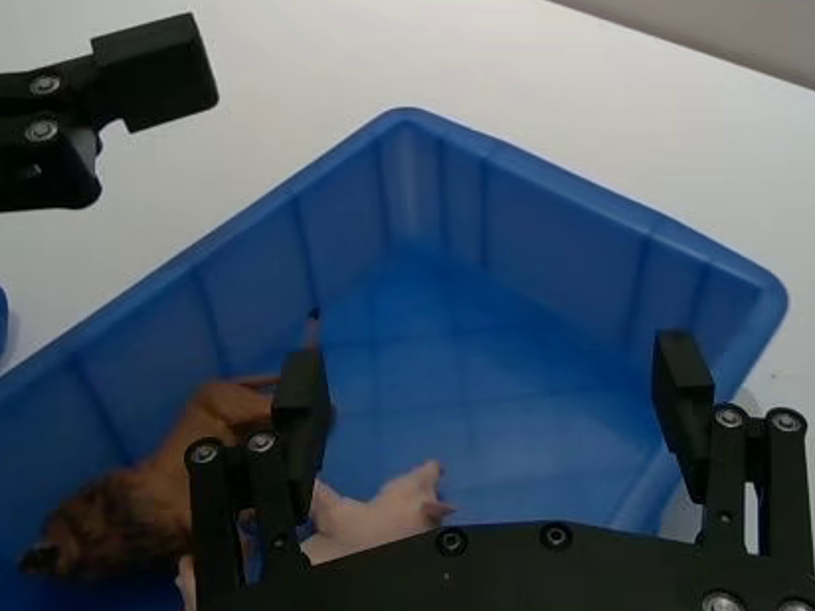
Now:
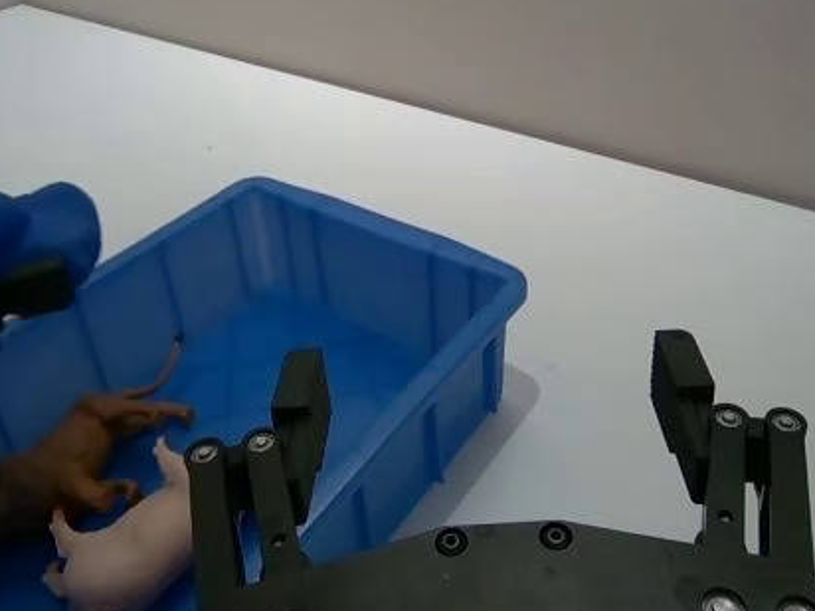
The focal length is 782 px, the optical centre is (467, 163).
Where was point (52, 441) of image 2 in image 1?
[171, 454]
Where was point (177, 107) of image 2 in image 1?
out of view
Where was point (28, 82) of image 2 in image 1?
out of view
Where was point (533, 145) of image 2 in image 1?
[714, 66]
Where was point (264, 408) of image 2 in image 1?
[420, 408]
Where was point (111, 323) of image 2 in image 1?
[236, 296]
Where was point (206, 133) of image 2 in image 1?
[320, 28]
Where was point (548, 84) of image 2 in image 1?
out of view
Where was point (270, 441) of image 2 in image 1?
on the gripper
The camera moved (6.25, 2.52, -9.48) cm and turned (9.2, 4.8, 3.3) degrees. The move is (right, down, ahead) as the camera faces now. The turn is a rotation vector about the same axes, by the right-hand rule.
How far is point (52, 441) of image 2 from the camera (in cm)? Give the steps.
Match in image 1: (171, 454)
Lens distortion: small
Corrected for the turn = (171, 454) rotated by (-9.2, -4.8, -3.3) degrees = (89, 643)
Parallax in y = 643 - 441 = 202 px
Pixels from centre = 643 - 163 = 480 px
Depth = (focal length * move down - pixels from centre * move ahead) / parallax = (782 * 2.52 - 480 * (-9.48)) / 202 = (1970.64 - (-4550.4)) / 202 = 6521.04 / 202 = 32.3 cm
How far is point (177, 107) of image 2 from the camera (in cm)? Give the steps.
Match in image 1: out of view, so can't triangulate
Depth ≈ 67.5 cm
